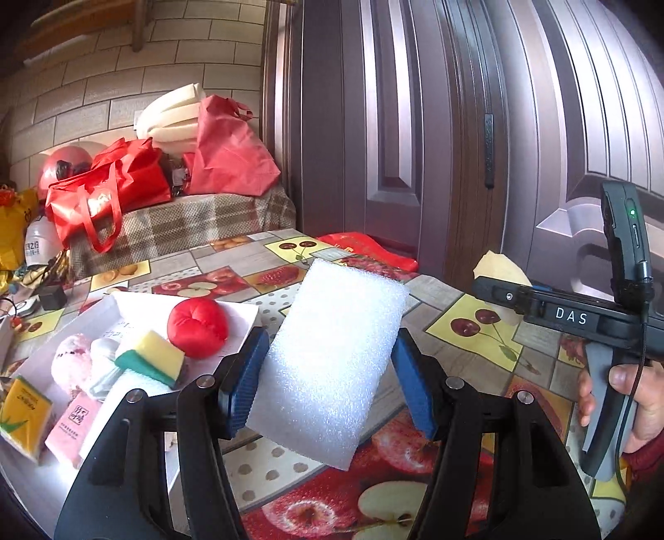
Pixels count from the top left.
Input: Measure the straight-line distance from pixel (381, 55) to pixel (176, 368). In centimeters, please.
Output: 92.0 cm
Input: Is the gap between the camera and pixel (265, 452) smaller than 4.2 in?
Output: No
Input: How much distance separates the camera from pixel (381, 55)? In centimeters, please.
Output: 58.7 cm
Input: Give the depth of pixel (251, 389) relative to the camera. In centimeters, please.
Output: 8.6 cm
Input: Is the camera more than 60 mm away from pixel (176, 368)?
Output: Yes
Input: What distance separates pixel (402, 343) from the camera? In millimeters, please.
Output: 99 mm
